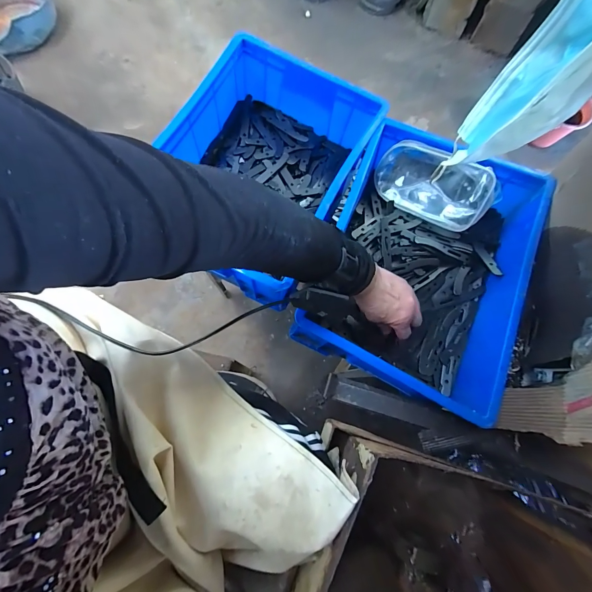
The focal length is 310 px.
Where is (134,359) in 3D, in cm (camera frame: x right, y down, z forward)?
(-17.1, 6.7, 33.1)

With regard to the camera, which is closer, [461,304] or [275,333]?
[461,304]

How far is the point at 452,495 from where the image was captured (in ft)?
1.576

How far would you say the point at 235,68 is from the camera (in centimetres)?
57.4

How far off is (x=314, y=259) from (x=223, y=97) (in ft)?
1.466

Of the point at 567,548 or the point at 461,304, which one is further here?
the point at 461,304

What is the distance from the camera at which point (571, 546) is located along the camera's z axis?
30.7cm

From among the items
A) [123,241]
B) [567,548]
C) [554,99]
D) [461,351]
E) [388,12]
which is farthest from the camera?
[388,12]

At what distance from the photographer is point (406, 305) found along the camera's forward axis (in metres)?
0.442

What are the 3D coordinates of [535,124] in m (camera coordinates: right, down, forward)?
(0.205, -0.147, 0.268)

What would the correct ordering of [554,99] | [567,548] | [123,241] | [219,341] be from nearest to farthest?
[123,241] → [554,99] → [567,548] → [219,341]

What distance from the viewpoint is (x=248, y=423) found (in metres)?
0.351

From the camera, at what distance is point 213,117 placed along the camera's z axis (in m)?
0.577

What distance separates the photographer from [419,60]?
1527 mm

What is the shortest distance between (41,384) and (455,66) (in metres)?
1.992

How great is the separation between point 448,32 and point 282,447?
6.727ft

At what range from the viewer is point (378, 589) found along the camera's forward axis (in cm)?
40.2

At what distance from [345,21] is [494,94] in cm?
165.0

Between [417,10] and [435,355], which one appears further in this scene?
[417,10]

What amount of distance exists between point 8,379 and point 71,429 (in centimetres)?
4.6

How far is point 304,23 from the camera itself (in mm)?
1558

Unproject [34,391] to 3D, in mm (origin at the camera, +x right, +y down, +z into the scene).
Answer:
(-153, 56, 184)
